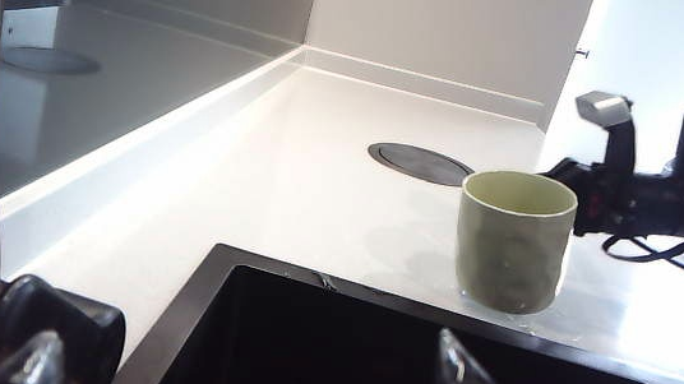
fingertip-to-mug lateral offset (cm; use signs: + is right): 17.1
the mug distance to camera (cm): 44.9
